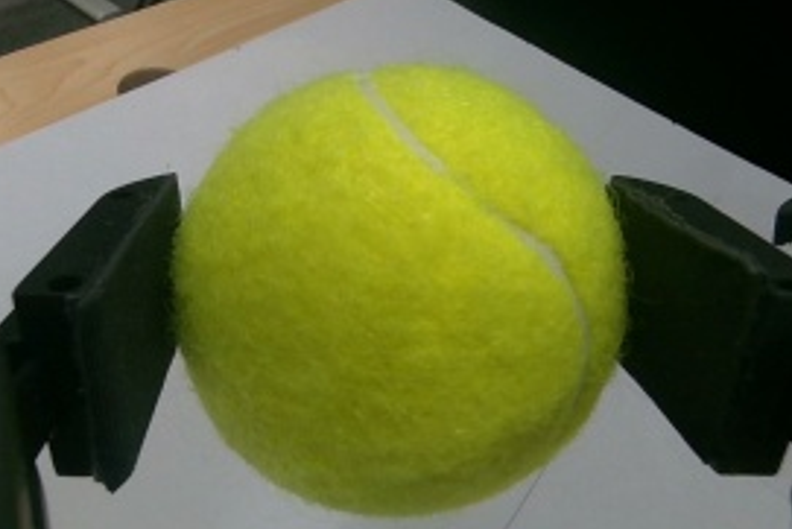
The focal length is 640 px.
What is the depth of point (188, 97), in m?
0.377
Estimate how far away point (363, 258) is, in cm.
6.4
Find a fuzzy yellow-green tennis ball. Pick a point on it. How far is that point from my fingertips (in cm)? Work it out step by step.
Where the fingertips would meet: pixel (378, 247), depth ≈ 10.8 cm
Fuzzy yellow-green tennis ball: pixel (398, 282), depth ≈ 6.4 cm
Forward = object depth - fingertip depth = 6.4 - 10.8 = -4.4 cm
Right of the fingertips ≈ 0.0 cm
Down from the fingertips ≈ 0.5 cm
Distance = sqrt(forward^2 + right^2 + down^2) = sqrt((-4.4)^2 + 0.0^2 + 0.5^2) = 4.4 cm
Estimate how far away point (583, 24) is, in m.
0.983
